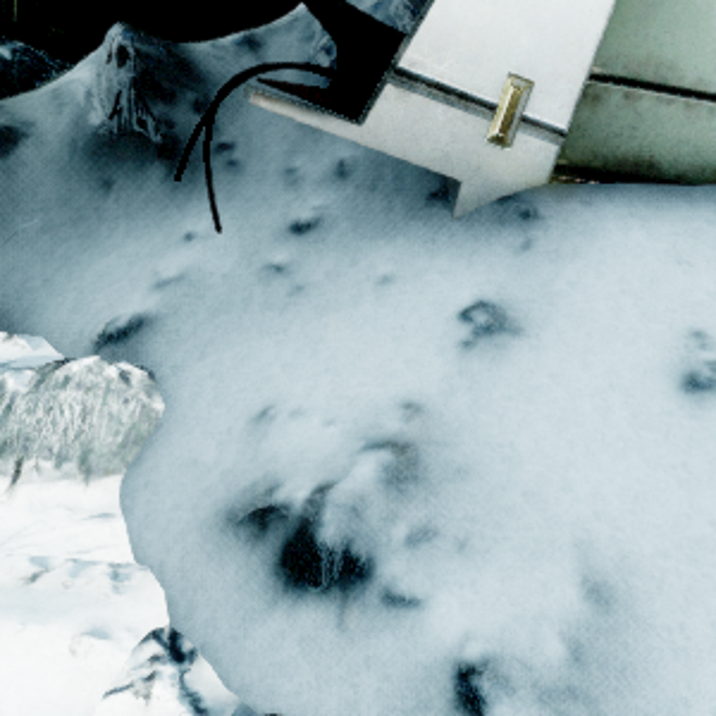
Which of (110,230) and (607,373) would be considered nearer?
(607,373)

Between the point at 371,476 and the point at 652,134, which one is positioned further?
the point at 652,134

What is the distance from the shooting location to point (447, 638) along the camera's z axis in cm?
175

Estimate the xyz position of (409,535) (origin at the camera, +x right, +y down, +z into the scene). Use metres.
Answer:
(0.14, 0.44, 1.94)

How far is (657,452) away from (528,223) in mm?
1163

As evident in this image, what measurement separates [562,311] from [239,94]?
7.54 ft

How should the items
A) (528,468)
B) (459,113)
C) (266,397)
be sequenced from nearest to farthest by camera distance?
(528,468) < (266,397) < (459,113)

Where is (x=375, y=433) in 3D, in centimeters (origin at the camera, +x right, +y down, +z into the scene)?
(6, 21, 223)

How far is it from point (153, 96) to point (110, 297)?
122 centimetres

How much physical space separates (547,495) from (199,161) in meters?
2.56

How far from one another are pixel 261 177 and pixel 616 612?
2539mm

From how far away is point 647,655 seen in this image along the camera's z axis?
1.65m

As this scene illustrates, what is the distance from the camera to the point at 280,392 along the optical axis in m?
2.60

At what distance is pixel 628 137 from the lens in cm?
291

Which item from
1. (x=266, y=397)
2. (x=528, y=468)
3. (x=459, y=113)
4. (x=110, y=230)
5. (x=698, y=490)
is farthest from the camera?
(x=110, y=230)

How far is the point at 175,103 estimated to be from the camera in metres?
3.94

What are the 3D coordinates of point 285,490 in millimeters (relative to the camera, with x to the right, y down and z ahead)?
(-186, 355, 2149)

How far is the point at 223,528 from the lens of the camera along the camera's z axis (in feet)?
7.36

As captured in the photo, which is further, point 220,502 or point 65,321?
point 65,321

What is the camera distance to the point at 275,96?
2.70 metres

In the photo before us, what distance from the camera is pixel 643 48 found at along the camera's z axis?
2.80 meters

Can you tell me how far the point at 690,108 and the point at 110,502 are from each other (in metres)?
2.56

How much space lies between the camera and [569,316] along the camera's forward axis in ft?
8.26
